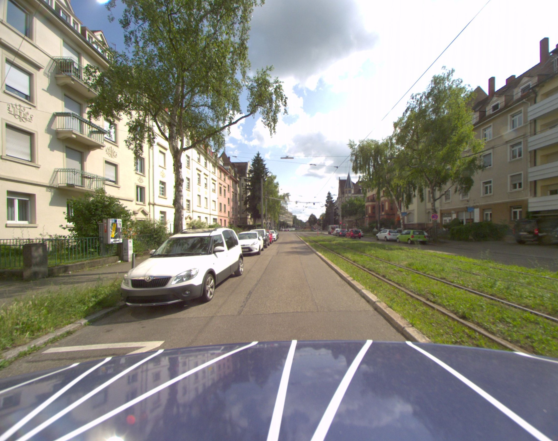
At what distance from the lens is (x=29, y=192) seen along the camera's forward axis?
12607mm

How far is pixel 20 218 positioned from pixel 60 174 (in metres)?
3.06

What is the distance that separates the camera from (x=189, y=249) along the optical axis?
6454mm

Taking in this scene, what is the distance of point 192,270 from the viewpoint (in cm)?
470

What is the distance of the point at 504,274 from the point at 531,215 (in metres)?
20.8

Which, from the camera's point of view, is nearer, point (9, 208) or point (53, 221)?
point (9, 208)

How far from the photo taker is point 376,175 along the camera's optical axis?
26.9 metres

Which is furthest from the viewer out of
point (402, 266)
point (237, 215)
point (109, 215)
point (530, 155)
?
point (237, 215)

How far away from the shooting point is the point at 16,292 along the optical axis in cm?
638

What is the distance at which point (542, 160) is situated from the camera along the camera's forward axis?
1918 cm

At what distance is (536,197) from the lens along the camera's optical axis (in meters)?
19.4

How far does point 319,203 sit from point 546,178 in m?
30.6

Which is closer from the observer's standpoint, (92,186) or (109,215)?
(109,215)

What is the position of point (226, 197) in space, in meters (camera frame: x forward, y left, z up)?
(48.55, 11.07, 4.87)

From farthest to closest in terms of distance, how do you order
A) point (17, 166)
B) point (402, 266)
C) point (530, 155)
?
1. point (530, 155)
2. point (17, 166)
3. point (402, 266)

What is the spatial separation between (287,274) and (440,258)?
8299mm

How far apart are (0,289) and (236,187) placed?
175ft

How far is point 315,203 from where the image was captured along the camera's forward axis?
4323 centimetres

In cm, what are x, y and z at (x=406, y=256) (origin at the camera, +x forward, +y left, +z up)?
(1151, -692, -193)

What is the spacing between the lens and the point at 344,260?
1080 centimetres

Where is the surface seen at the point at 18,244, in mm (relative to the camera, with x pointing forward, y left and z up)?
(11007, 11837, -1130)

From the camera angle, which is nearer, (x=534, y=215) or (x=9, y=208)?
(x=9, y=208)

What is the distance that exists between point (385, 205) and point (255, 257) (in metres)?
43.8
